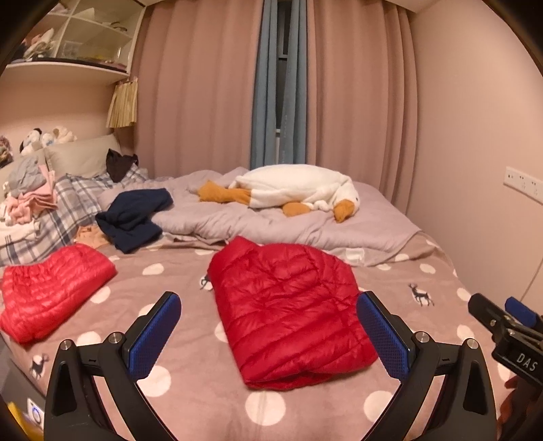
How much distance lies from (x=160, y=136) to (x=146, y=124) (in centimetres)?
18.7

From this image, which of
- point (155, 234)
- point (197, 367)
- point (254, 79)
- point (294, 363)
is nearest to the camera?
point (294, 363)

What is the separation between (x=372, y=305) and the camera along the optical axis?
9.3 cm

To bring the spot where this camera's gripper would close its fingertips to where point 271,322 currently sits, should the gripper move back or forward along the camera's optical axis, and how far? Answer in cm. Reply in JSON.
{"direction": "forward", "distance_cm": 17.8}

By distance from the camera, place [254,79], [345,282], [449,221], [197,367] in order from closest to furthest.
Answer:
1. [197,367]
2. [345,282]
3. [449,221]
4. [254,79]

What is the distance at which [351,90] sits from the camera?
1.16 meters

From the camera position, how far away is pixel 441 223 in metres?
1.05

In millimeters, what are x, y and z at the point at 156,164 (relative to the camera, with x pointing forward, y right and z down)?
(1479, -942, -561)

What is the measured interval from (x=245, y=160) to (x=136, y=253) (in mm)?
1050

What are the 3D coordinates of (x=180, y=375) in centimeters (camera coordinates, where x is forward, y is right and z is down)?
(28.4, -16.1, 25.3)

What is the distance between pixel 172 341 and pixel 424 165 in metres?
1.76

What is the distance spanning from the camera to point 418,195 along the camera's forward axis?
52.02 inches

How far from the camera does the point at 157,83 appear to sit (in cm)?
119.4

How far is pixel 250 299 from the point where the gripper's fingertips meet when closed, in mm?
237

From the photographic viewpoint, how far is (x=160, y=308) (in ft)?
0.29

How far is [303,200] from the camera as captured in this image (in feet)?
2.87

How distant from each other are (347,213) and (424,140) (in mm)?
1079

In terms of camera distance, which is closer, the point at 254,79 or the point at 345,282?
the point at 345,282

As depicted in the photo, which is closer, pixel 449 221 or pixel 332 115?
pixel 449 221

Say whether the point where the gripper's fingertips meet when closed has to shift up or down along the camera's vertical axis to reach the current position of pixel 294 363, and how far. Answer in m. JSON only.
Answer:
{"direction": "down", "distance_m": 0.149}

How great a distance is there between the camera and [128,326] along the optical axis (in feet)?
1.19

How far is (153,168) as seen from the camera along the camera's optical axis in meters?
1.49

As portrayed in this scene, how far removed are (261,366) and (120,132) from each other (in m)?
2.05

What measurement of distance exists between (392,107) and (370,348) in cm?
164.5

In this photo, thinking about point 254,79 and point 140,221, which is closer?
point 140,221

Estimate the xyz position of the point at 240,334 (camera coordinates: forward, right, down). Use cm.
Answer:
(30.0, -4.8, 15.9)

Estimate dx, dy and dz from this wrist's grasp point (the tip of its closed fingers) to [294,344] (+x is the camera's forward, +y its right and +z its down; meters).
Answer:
(0.141, 0.033, 0.127)
